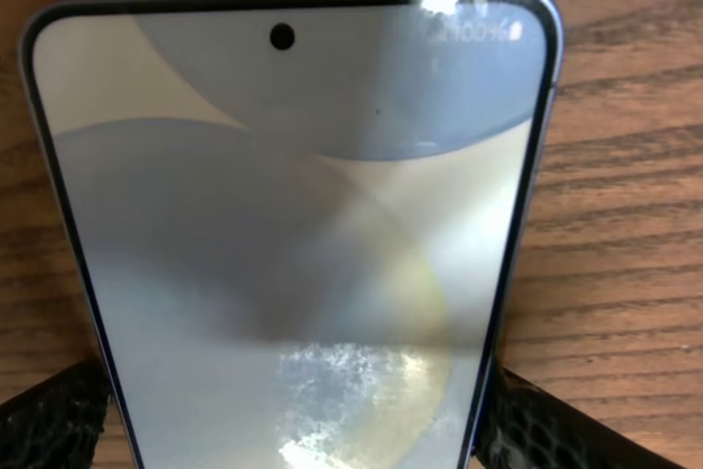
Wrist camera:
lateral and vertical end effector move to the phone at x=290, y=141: right: 0 cm; up: 6 cm
